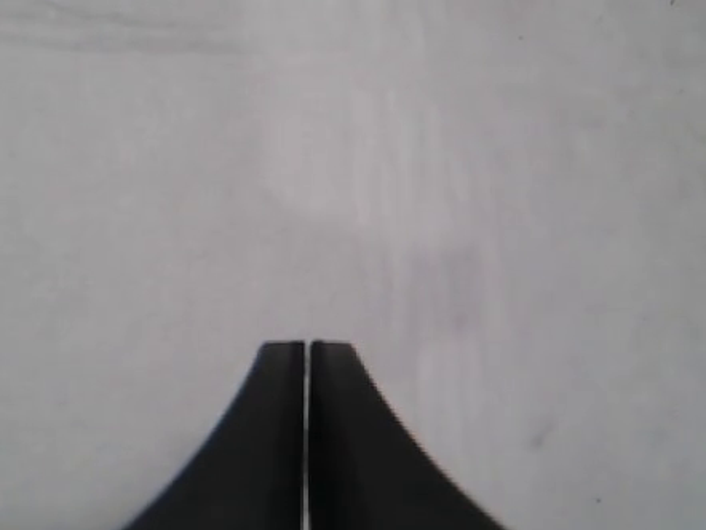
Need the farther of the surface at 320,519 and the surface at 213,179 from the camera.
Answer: The surface at 213,179 is the farther one.
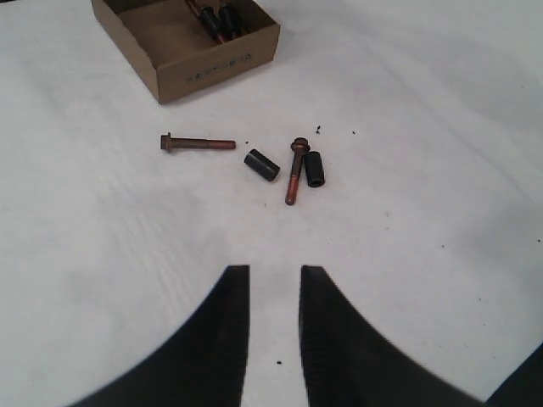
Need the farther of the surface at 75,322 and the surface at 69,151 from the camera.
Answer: The surface at 69,151 is the farther one.
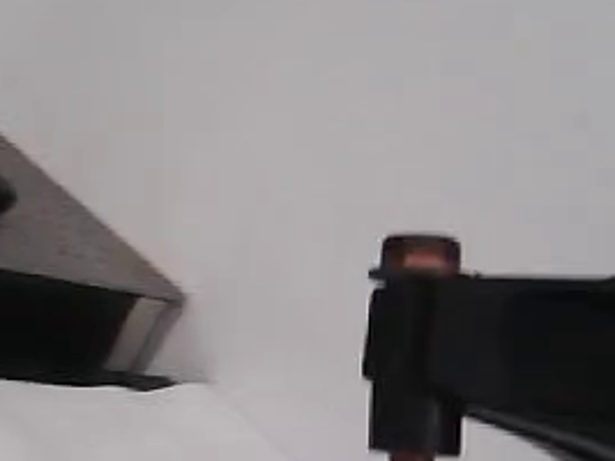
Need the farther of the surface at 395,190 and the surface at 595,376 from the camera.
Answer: The surface at 395,190 is the farther one.
